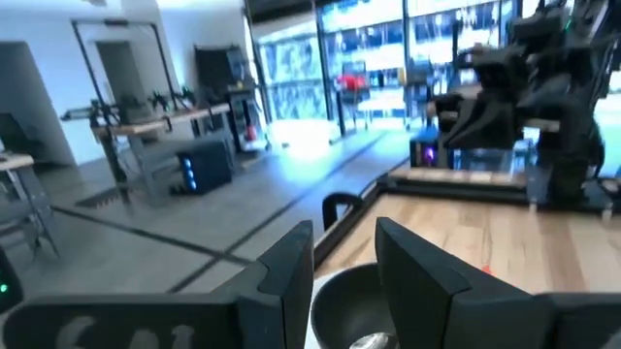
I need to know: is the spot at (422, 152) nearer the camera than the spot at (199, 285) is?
No.
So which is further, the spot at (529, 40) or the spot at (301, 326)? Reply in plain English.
I'd go with the spot at (529, 40).
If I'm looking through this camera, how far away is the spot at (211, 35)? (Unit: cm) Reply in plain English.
Estimated at 456 cm.
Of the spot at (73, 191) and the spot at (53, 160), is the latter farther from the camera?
Yes.
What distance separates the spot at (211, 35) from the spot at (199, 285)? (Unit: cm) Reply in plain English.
My estimate is 395 cm.
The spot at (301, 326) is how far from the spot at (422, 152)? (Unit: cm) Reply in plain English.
roughly 247 cm
